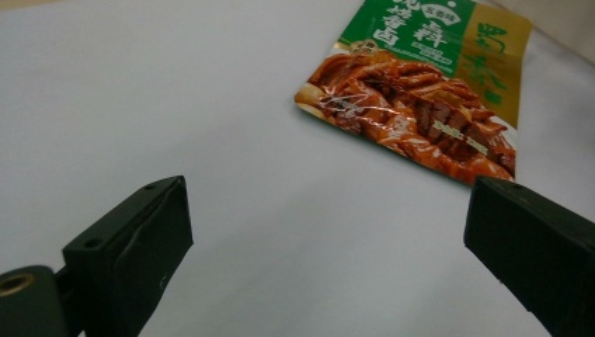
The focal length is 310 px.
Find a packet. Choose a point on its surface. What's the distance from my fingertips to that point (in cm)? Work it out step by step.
Where the fingertips would meet: at (323, 188), depth ≈ 11.4 cm
Packet: at (414, 84), depth ≈ 24.1 cm
Ahead = object depth - fingertip depth = 24.1 - 11.4 = 12.7 cm
Right of the fingertips ≈ 8.3 cm
Down from the fingertips ≈ -7.4 cm
Straight-line distance = sqrt(ahead^2 + right^2 + down^2) = sqrt(12.7^2 + 8.3^2 + (-7.4)^2) = 16.9 cm
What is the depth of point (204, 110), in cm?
21.7
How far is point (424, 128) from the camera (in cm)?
21.8
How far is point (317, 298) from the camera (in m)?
0.159
